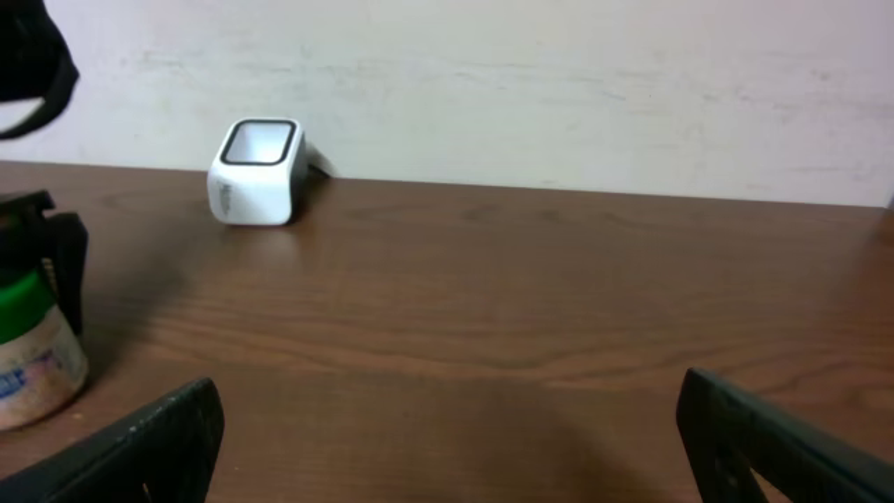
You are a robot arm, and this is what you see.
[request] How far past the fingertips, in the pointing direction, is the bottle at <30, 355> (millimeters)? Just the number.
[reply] 135
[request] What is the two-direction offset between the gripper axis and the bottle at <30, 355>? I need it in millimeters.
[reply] left 237 / down 90
